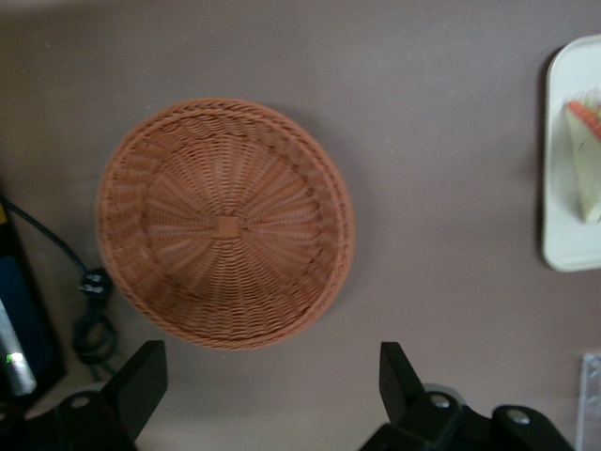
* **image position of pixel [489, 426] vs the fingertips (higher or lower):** lower
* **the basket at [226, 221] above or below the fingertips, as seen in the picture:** above
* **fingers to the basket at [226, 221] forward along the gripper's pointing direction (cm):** 29.7
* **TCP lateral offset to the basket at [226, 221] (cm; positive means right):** -8.1
